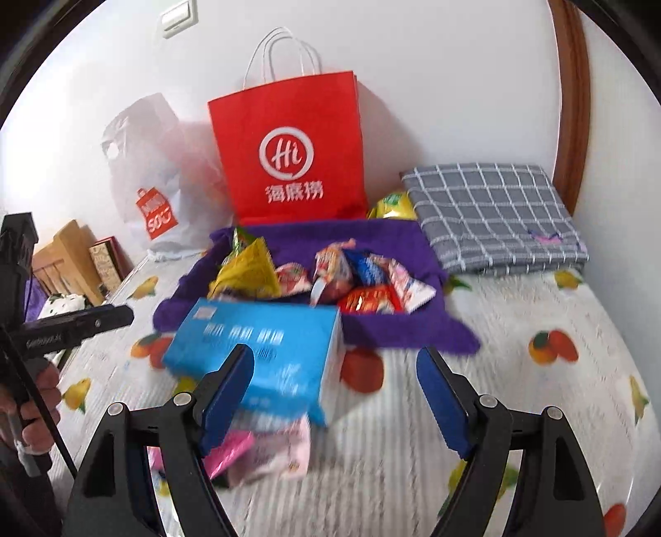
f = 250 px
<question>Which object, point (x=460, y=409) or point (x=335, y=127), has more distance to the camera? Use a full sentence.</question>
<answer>For point (x=460, y=409) versus point (x=335, y=127), the deeper object is point (x=335, y=127).</answer>
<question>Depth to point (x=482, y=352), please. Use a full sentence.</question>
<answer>Seen from the camera, point (x=482, y=352) lies at a depth of 223 mm.</answer>
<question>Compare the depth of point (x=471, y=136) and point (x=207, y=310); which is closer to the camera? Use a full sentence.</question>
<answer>From the camera's viewpoint, the closer of point (x=471, y=136) and point (x=207, y=310) is point (x=207, y=310).</answer>
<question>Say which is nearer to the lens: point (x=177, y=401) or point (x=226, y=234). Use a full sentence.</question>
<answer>Of point (x=177, y=401) and point (x=226, y=234), the one in front from the camera's view is point (x=177, y=401).</answer>
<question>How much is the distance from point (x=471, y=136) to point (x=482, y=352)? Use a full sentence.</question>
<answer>Between point (x=471, y=136) and point (x=482, y=352), the distance is 402 mm.</answer>
